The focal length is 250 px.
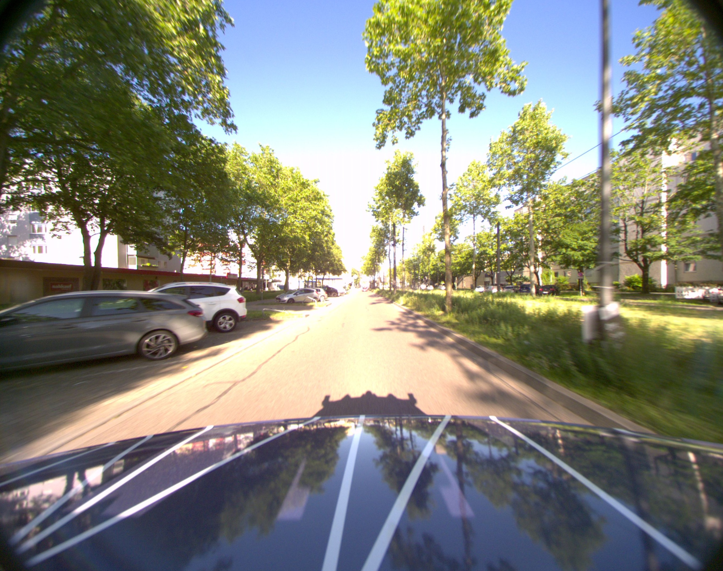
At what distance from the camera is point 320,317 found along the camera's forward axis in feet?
46.4

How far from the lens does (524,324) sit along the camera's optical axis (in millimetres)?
5964

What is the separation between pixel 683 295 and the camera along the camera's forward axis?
19772mm

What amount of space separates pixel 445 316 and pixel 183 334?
8748 mm

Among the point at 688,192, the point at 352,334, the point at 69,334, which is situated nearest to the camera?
the point at 69,334

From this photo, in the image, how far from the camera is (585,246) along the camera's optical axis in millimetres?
27003

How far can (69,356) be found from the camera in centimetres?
453

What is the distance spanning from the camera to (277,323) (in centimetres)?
1169

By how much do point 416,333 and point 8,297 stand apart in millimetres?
33831

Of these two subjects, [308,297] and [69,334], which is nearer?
[69,334]

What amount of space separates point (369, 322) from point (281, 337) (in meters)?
4.05

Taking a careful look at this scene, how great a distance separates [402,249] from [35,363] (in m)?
21.3

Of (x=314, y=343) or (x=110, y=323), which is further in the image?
(x=314, y=343)

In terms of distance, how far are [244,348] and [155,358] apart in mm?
2156

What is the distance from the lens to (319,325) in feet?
36.5

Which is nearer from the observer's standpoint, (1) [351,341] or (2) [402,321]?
(1) [351,341]

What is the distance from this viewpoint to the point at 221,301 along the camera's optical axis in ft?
28.1

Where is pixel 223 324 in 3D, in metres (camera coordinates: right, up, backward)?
(-4.70, -1.21, -8.56)

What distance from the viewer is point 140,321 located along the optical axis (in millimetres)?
5226

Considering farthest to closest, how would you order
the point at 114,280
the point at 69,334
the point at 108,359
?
the point at 114,280 > the point at 108,359 > the point at 69,334

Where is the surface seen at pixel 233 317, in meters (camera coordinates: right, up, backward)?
(-4.55, -1.01, -8.88)

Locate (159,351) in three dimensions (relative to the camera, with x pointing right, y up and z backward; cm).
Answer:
(-431, -133, -539)

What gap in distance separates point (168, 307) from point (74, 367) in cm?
172
